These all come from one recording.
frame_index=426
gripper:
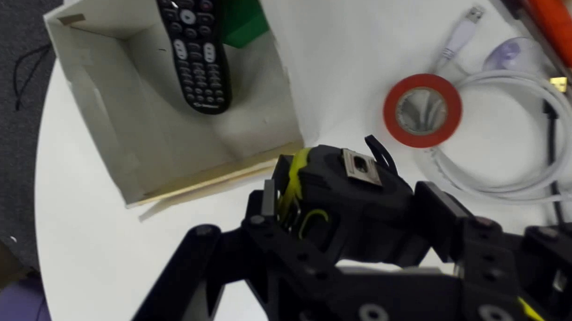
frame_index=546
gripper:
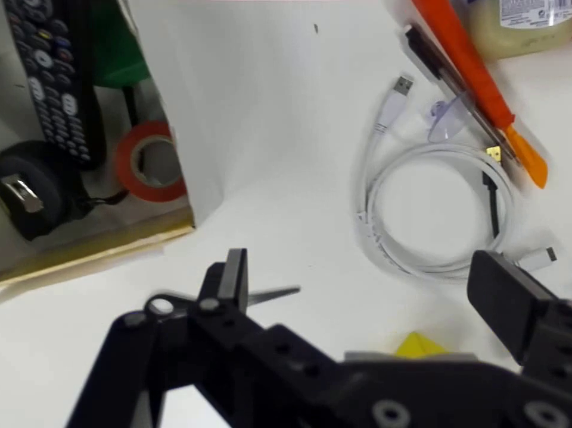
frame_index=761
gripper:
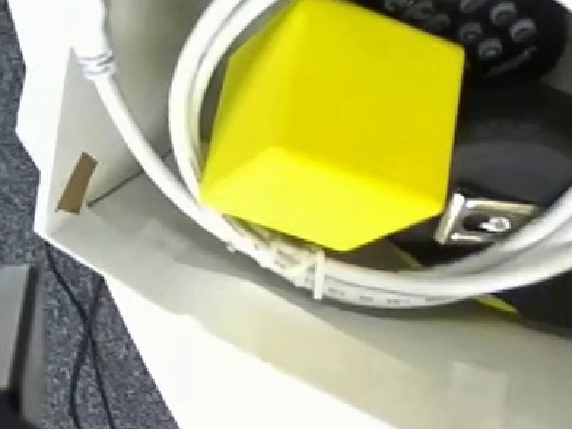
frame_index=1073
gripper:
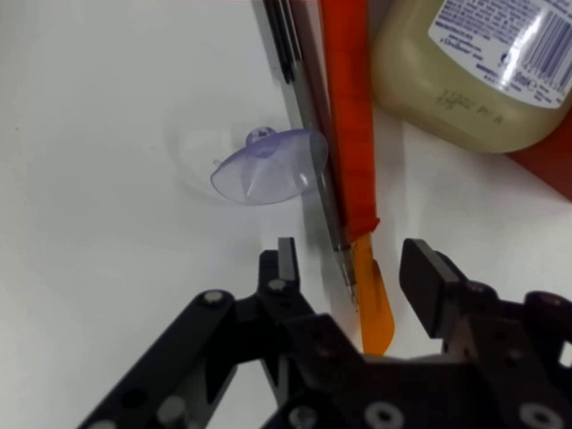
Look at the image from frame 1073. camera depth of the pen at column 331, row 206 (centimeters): 17.6
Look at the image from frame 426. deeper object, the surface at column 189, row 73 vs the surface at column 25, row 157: surface at column 25, row 157
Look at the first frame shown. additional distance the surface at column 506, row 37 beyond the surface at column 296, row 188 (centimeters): 13.6
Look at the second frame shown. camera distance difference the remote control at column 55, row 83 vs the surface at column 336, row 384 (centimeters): 18.2
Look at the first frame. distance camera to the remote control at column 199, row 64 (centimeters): 28.5
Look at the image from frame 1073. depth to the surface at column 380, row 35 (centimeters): 15.0
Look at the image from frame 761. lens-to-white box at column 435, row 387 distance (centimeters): 29.8
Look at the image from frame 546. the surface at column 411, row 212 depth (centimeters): 35.8
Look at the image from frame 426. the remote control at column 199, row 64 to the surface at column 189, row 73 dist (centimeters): 1.8
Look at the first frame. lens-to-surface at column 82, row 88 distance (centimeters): 28.9
